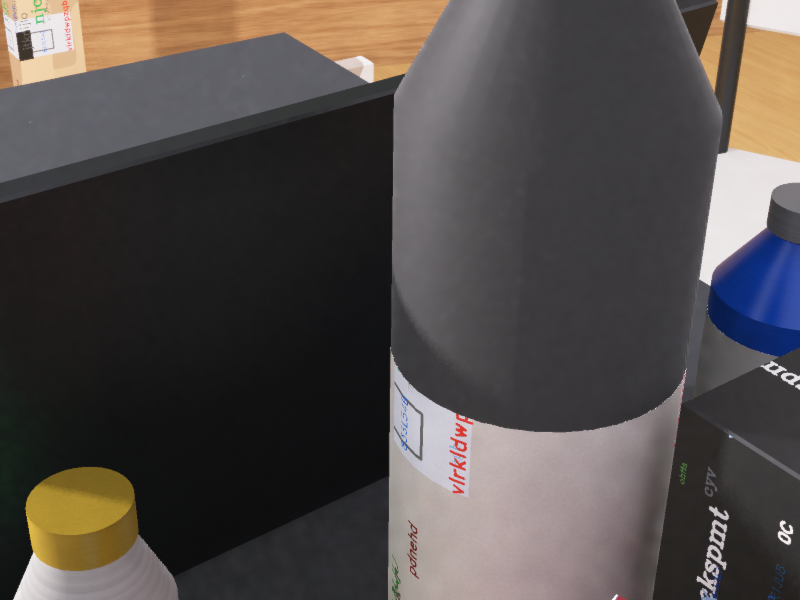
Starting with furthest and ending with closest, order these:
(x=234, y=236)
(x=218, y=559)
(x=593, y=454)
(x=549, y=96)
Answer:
(x=218, y=559) > (x=234, y=236) > (x=593, y=454) > (x=549, y=96)

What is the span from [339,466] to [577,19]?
0.284m

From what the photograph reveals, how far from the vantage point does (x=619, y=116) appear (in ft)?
1.056

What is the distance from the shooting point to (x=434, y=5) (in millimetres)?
3231

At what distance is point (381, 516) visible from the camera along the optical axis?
0.568m

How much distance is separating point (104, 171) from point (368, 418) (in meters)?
0.204

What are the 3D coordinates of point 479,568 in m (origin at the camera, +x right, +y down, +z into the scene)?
(0.023, 0.079, 0.391)

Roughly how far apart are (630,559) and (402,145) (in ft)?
0.474

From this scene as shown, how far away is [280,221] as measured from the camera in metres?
0.437

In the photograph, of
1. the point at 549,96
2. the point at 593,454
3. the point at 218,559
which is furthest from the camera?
the point at 218,559

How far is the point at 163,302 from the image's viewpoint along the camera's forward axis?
16.80 inches

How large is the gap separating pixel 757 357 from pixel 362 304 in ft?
0.539

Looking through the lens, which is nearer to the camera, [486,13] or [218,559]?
[486,13]

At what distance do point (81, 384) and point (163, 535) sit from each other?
0.344ft

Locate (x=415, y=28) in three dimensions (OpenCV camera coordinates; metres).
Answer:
(0.038, -0.662, 3.247)

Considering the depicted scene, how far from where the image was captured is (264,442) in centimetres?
51.3

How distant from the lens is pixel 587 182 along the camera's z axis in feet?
1.058

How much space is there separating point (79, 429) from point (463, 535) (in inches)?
5.42

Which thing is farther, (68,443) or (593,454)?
(68,443)

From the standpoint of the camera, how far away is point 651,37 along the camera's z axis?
12.82 inches

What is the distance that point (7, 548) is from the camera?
45.6 centimetres

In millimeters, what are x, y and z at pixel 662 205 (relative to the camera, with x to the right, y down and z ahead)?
(66, -24, 333)

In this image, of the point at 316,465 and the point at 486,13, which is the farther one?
the point at 316,465
